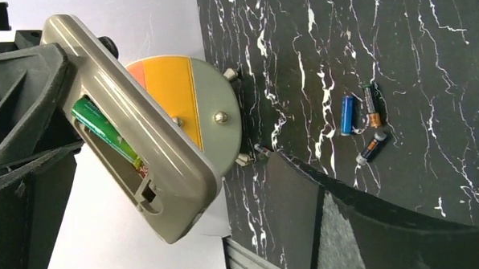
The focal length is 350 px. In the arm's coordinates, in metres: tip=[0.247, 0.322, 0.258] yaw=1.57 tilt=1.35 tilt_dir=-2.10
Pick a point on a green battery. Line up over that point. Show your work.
Green battery: at (104, 131)
Going straight down, the gripper lands at: (169, 157)
Offset right in the image ≈ -0.023 m
Offset up in the image ≈ 0.006 m
Image right, in the arm's axes = (cos(yaw), sin(yaw)) = (cos(1.57), sin(1.57)) = (0.001, 1.000)
Image up, in the arm's axes = (-sin(yaw), cos(yaw)) = (-1.000, 0.001)
Move = offset right · image right + offset up · image up = -0.023 · (0.001, 1.000) + 0.006 · (-1.000, 0.001) = (-0.006, -0.023) m
New position = tip + move = (0.247, 0.322) + (-0.006, -0.023) = (0.241, 0.299) m
Distance to move = √((-0.006)² + (-0.023)²) = 0.024 m
Lined up already (within 0.02 m)? 0.024 ≥ 0.02, so no
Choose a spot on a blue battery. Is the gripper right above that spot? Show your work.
Blue battery: at (346, 116)
Going straight down, the gripper lands at: (169, 157)
Offset right in the image ≈ -0.161 m, after correcting for the viewing angle (in raw pixels, the point is right of the landing spot)
Offset up in the image ≈ -0.061 m, after correcting for the viewing angle (in raw pixels, the point is above the landing spot)
Image right, in the arm's axes = (cos(yaw), sin(yaw)) = (cos(1.57), sin(1.57)) = (0.001, 1.000)
Image up, in the arm's axes = (-sin(yaw), cos(yaw)) = (-1.000, 0.001)
Move = offset right · image right + offset up · image up = -0.161 · (0.001, 1.000) + (-0.061) · (-1.000, 0.001) = (0.061, -0.161) m
New position = tip + move = (0.247, 0.322) + (0.061, -0.161) = (0.308, 0.161) m
Distance to move = √(0.061² + (-0.161)²) = 0.172 m
Lined up (within 0.02 m)? 0.172 ≥ 0.02, so no
